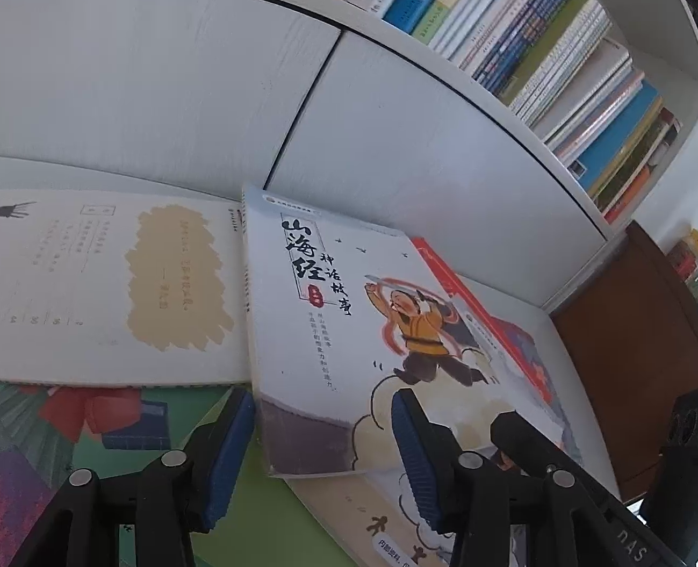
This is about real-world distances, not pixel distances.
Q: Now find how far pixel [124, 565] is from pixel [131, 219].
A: 19.4 cm
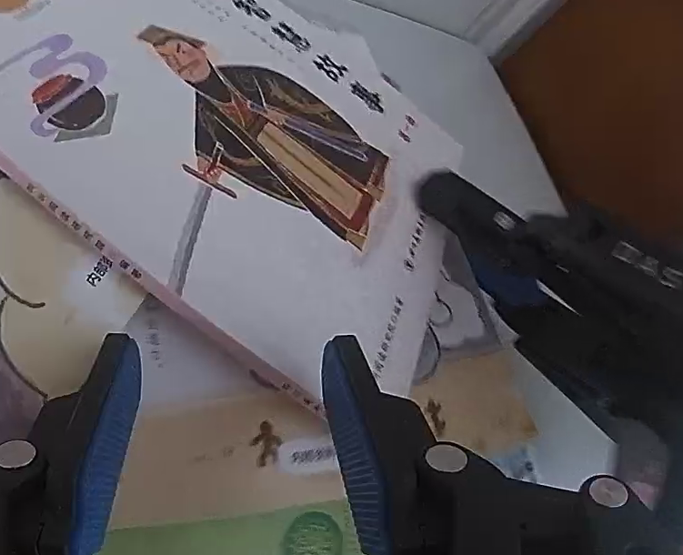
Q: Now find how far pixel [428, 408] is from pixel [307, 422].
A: 4.6 cm
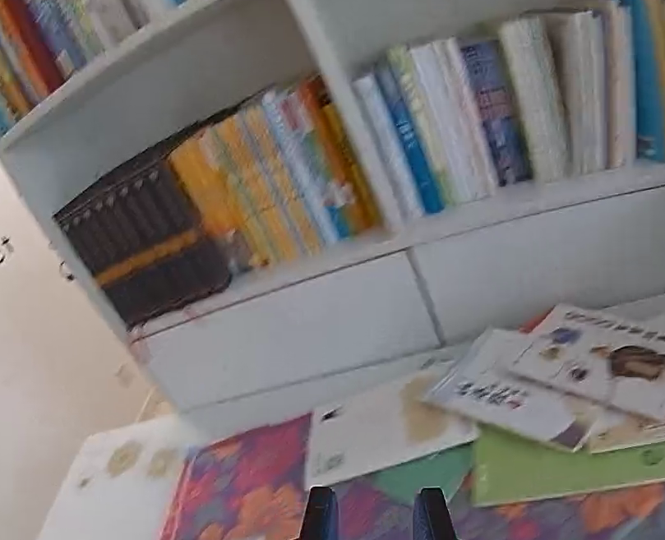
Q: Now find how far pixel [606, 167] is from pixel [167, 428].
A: 84.8 cm
